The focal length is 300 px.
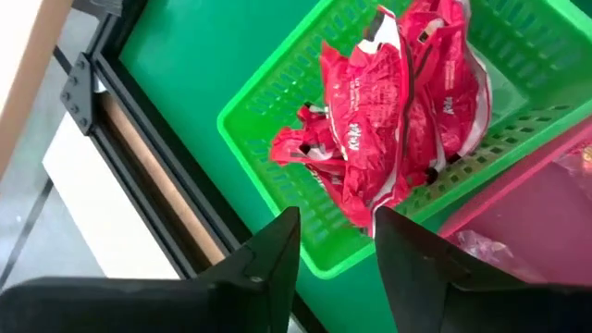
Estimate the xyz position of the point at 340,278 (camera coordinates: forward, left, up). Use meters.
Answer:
(0.212, -0.030, -0.077)

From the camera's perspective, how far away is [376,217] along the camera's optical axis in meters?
0.10

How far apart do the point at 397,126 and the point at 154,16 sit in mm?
258

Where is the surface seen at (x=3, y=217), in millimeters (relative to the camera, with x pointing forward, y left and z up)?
(442, 440, -72)

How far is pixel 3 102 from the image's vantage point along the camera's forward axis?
371 mm

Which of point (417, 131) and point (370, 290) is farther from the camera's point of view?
point (370, 290)

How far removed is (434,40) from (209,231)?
0.20 meters

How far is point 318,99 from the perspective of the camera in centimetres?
20.1

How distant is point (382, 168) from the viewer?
14.7 cm

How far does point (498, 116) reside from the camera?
0.16 meters

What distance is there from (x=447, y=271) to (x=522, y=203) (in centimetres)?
13.9

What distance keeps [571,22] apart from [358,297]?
18.2cm

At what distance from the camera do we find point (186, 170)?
0.25 meters

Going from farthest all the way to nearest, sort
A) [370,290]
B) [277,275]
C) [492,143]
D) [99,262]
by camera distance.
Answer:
1. [99,262]
2. [370,290]
3. [492,143]
4. [277,275]

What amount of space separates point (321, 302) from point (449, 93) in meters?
0.16

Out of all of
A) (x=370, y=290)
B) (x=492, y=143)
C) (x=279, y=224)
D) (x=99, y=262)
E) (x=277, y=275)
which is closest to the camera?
(x=277, y=275)

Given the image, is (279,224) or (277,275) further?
(279,224)

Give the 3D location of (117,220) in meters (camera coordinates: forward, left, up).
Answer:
(0.309, 0.189, -0.053)

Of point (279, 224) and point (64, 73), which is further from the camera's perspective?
point (64, 73)

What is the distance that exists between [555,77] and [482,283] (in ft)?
0.41

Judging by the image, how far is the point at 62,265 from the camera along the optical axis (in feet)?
1.25

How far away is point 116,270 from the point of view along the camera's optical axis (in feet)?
1.04

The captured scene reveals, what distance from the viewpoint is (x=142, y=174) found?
289mm
